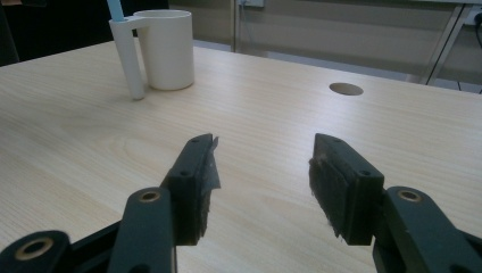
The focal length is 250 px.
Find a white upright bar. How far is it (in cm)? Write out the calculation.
Location: (129, 59)
Endpoints: (126, 18), (145, 94)
Apparent size = √((145 - 126)² + (94 - 18)²) = 78 px
Physical size ≈ 9.5 cm
Depth = focal length · physical size / apparent size = 250 · 9.5 / 78 = 30.4 cm
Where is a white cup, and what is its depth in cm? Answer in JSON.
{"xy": [165, 48], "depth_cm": 32.0}
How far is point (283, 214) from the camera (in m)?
0.182
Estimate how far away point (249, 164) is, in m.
0.228
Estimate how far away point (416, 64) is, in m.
1.309
